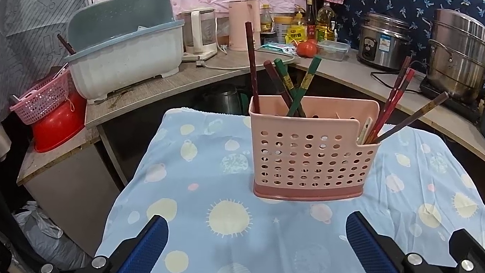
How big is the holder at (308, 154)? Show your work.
Real span ~ 16.1 cm
Edges: (314, 96), (314, 201)
Apparent span = 201 - 96 = 105 px
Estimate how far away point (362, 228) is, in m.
0.088
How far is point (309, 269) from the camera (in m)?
0.242
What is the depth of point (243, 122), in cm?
49.5
